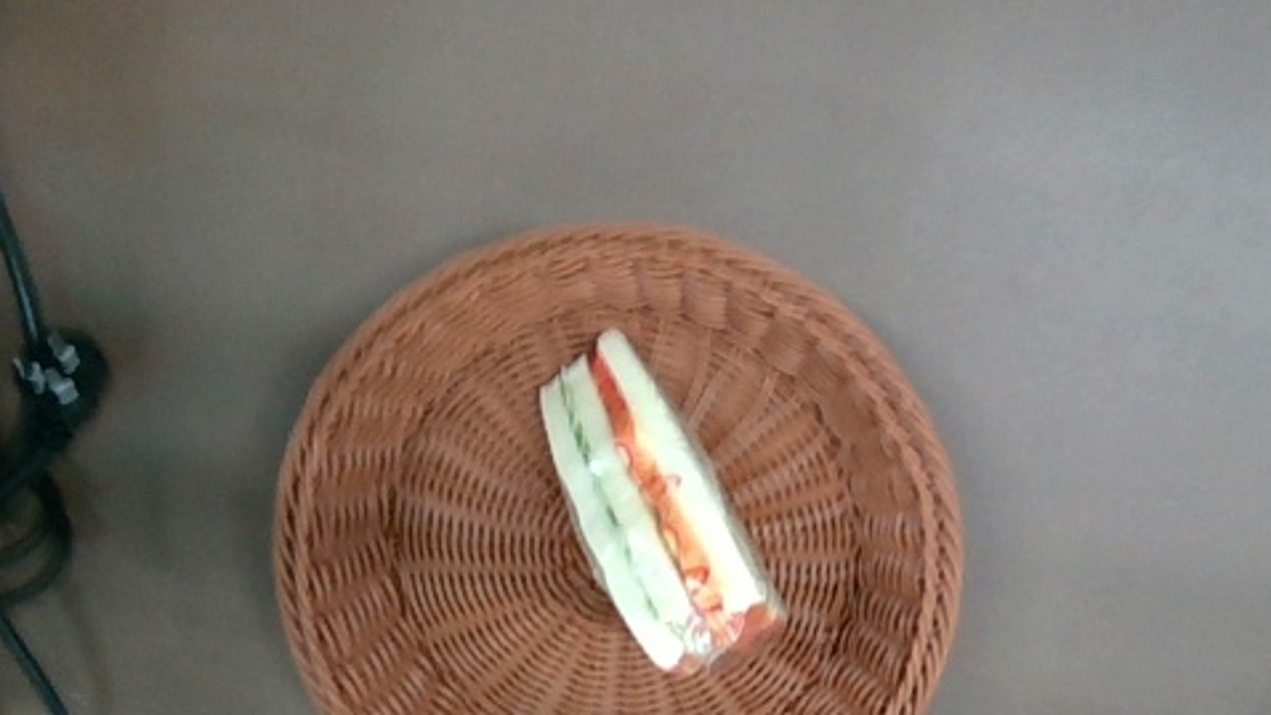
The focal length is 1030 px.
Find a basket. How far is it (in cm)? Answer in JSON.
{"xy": [408, 633], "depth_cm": 48.8}
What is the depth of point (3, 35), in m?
0.448
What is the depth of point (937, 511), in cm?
43.3
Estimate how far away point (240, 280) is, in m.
0.470
